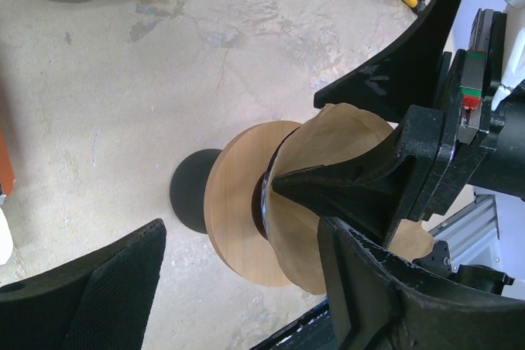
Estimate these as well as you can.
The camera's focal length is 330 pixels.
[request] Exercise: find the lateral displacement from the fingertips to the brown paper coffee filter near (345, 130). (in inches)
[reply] Right by 2 in.
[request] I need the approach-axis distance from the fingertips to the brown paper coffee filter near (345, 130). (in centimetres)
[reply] About 6 cm.
